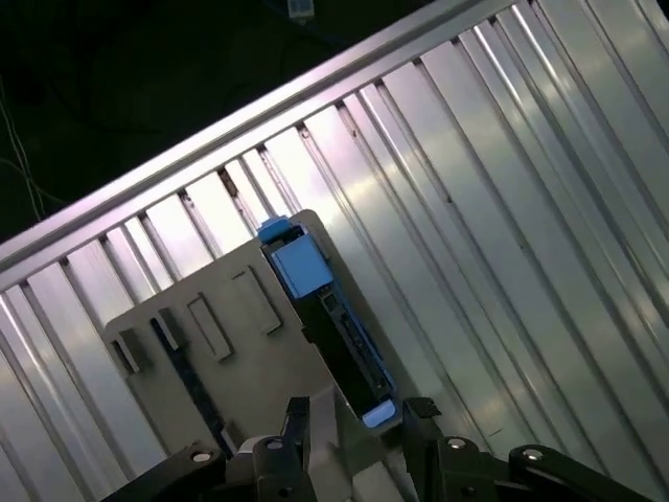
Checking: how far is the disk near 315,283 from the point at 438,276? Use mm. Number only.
194
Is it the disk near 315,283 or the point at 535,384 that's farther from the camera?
point at 535,384
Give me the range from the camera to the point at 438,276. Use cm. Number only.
36.8
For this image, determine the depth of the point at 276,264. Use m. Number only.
0.200
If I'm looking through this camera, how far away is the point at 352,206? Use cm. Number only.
36.6
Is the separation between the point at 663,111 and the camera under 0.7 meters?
yes
